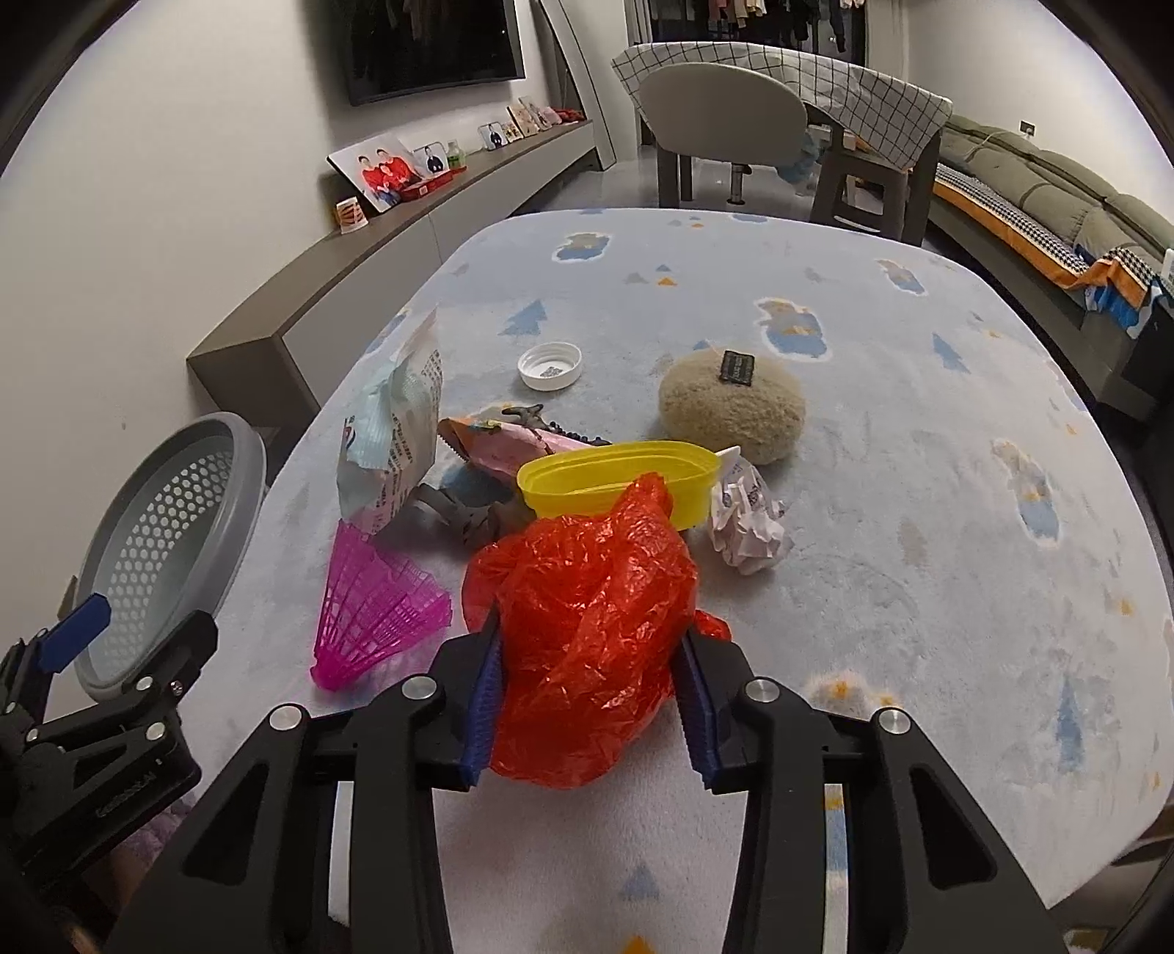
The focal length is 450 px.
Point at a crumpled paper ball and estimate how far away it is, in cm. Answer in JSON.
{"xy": [748, 525], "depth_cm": 16.7}
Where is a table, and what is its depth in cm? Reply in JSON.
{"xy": [880, 587], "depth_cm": 17.2}
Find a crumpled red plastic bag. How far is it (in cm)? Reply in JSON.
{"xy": [587, 624], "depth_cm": 9.6}
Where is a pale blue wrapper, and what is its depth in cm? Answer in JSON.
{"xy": [392, 440], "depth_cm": 14.4}
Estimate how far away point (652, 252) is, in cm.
39.0
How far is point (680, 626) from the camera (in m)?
0.103
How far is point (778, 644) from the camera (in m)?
0.164
